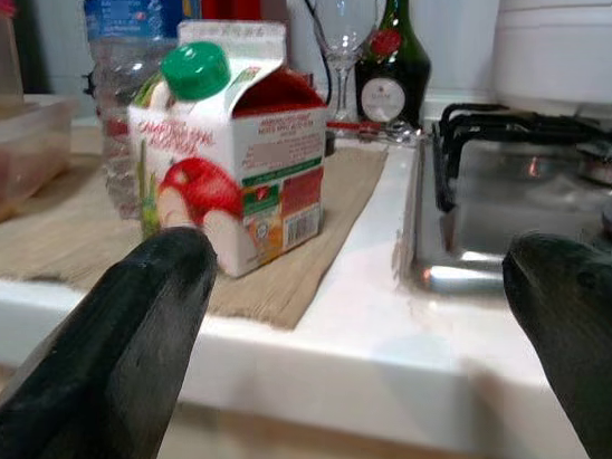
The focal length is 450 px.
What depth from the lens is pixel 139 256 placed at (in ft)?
0.258

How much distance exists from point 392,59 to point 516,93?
158 mm

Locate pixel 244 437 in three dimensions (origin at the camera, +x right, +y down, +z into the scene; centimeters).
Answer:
(-2.7, 9.0, 20.3)

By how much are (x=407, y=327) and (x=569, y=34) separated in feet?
1.173

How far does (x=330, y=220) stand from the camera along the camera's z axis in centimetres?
27.0

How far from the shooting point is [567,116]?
1.371 ft

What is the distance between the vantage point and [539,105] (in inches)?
16.66

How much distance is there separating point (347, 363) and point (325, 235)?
0.322 feet

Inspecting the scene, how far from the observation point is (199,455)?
216 millimetres

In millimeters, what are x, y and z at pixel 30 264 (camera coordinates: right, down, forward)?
(-127, 16, 217)

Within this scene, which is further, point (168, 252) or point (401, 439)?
point (401, 439)

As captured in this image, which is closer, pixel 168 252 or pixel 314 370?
pixel 168 252

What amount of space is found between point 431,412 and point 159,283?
4.81 inches

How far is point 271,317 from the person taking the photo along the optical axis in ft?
0.589

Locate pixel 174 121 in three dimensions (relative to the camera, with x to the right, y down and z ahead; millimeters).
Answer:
(-55, -46, 194)

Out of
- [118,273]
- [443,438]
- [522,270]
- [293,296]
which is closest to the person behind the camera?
[118,273]

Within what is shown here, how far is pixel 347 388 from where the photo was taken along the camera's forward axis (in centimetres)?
16.5

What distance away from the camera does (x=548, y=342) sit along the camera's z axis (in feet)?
0.279

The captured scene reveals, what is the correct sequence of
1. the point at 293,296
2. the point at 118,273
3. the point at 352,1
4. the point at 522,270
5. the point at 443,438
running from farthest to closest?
the point at 352,1
the point at 293,296
the point at 443,438
the point at 522,270
the point at 118,273

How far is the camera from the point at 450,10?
59.3 centimetres

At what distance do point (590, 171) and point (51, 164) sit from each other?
1.220 ft

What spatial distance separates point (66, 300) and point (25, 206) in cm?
13.0
